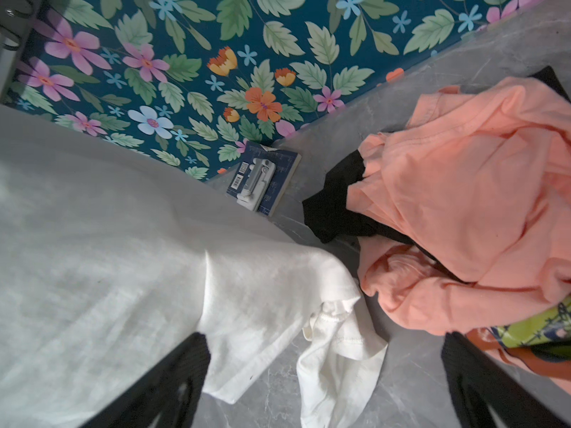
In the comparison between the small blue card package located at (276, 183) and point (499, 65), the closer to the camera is point (499, 65).
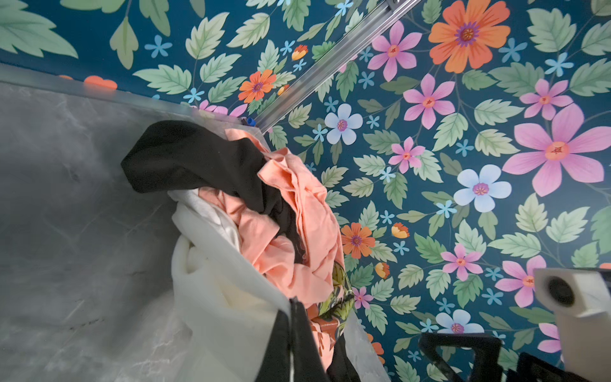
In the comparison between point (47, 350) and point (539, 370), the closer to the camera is point (47, 350).
